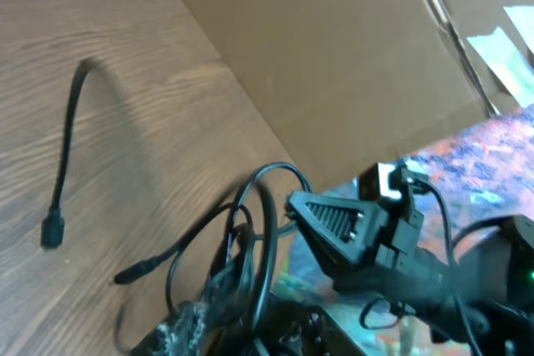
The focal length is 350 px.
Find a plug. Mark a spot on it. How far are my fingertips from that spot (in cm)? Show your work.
Where the fingertips would meet: pixel (250, 319), depth ≈ 9.5 cm
Plug: pixel (54, 223), depth ≈ 41.3 cm
Forward = object depth − fingertip depth = 41.3 − 9.5 = 31.8 cm
Right of the fingertips ≈ -23.5 cm
Down from the fingertips ≈ -0.1 cm
Distance = √(forward² + right² + down²) = √(31.8² + (-23.5)² + (-0.1)²) = 39.5 cm
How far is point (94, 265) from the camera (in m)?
0.431
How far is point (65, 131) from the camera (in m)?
0.471
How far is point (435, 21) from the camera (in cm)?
68.5
